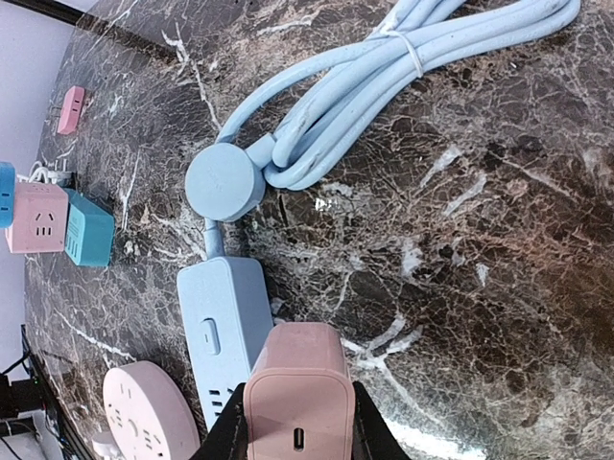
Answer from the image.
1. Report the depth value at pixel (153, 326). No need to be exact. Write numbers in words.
Nine inches.
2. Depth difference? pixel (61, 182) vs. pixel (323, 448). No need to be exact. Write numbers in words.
Ten inches.
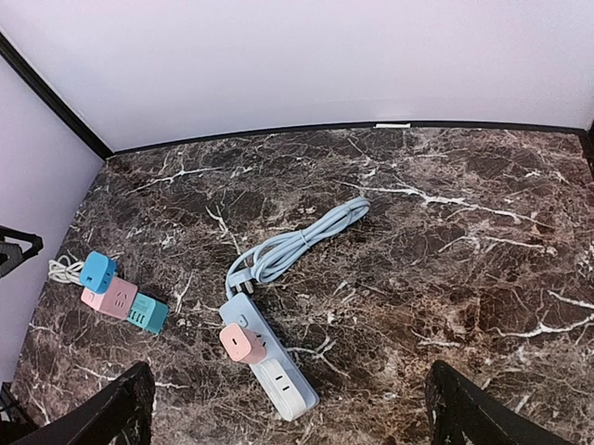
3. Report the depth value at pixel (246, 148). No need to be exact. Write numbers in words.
Twenty-three inches.
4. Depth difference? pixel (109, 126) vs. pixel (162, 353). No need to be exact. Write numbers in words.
Twelve inches.
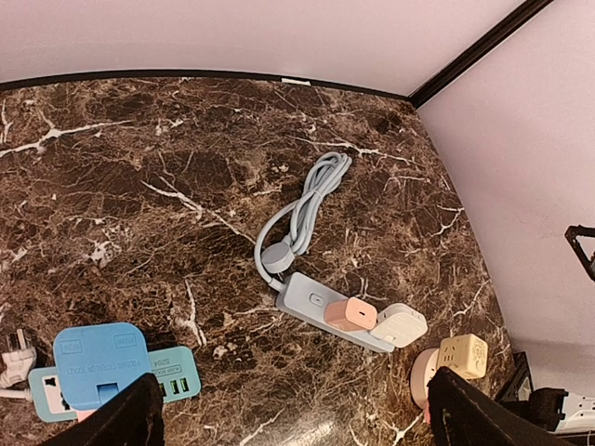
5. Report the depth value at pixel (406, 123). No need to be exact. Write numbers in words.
Twenty-six inches.
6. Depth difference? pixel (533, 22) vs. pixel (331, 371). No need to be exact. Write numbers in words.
Four inches.
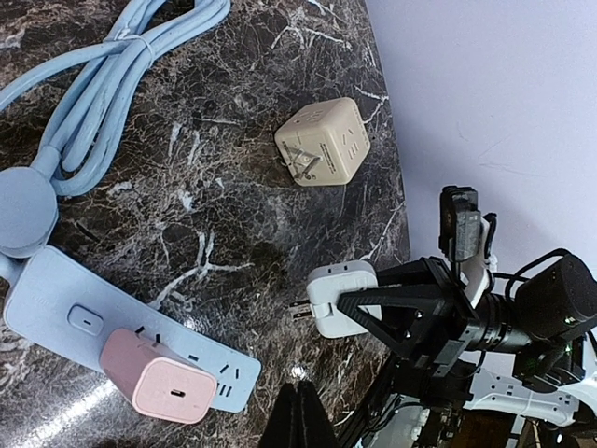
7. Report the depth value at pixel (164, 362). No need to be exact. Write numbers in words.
Five inches.
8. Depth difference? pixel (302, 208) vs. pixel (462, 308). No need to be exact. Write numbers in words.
Three inches.
